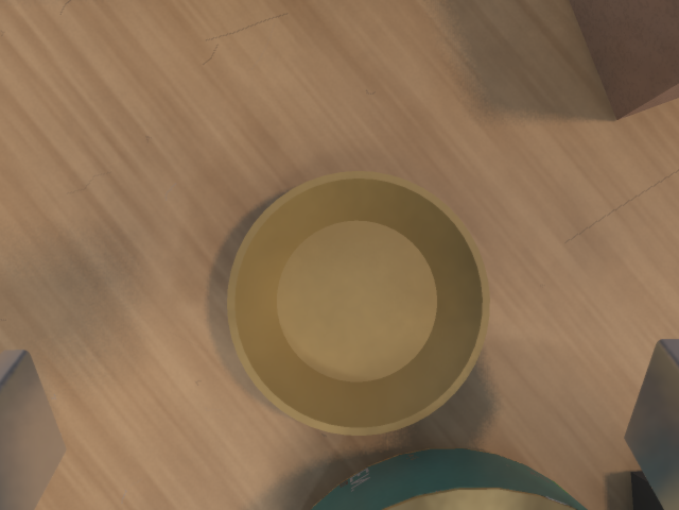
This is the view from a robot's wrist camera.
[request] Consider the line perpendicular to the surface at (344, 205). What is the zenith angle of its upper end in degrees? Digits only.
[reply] 53
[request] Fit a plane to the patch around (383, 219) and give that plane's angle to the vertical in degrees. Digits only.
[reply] 39
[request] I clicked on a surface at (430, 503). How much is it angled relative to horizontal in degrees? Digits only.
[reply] 45
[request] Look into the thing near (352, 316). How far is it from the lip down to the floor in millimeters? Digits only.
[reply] 11
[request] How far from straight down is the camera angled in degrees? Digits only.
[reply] 4
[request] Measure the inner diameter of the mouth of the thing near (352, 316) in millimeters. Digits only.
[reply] 52
